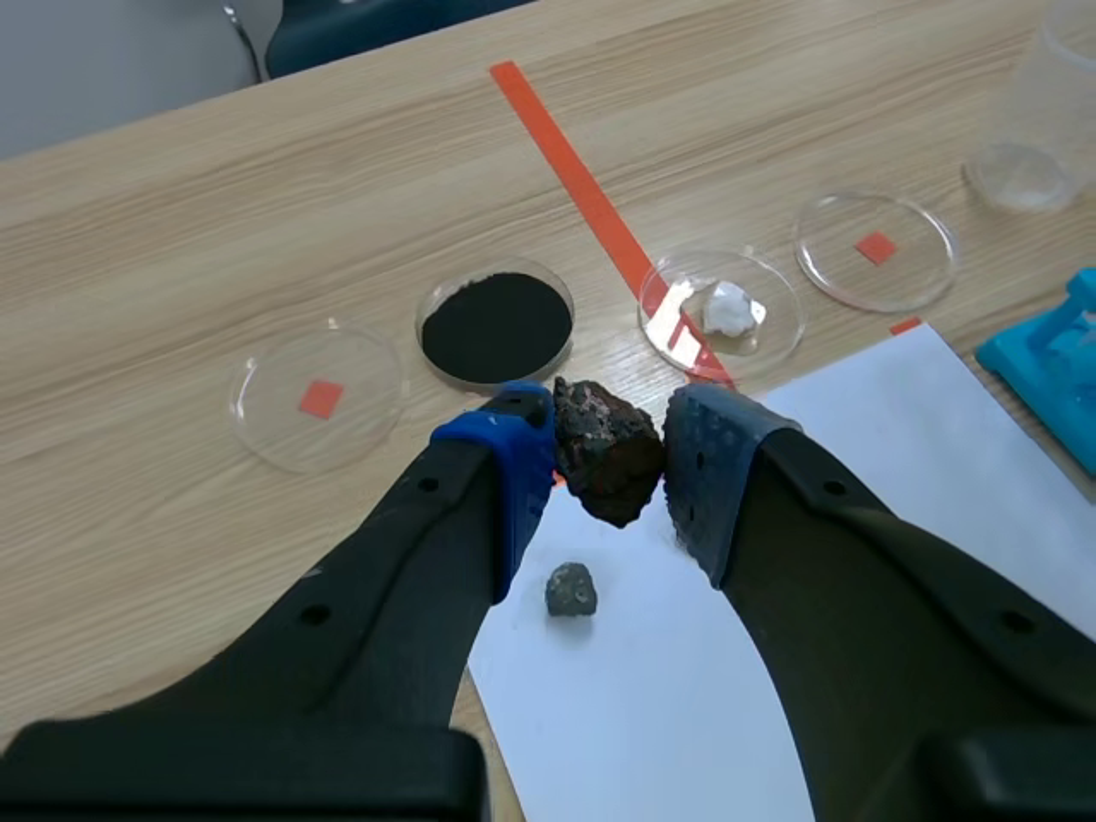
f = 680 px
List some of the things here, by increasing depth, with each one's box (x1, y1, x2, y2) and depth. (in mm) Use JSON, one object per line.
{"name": "blue plastic object", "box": [432, 382, 555, 603], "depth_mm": 125}
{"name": "blue plastic object", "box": [664, 384, 800, 587], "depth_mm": 127}
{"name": "white paper sheet", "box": [469, 327, 1096, 822], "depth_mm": 280}
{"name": "small gray rock", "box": [545, 562, 598, 616], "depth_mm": 287}
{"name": "blue plastic object", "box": [976, 267, 1096, 474], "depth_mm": 330}
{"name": "clear petri dish", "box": [229, 319, 406, 473], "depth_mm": 360}
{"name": "black powder", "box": [421, 272, 572, 384], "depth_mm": 374}
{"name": "clear plastic cup", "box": [964, 0, 1096, 212], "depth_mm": 374}
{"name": "clear petri dish", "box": [637, 248, 805, 380], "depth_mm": 385}
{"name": "clear petri dish", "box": [795, 190, 957, 313], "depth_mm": 396}
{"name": "orange tape strip", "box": [490, 62, 733, 387], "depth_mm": 433}

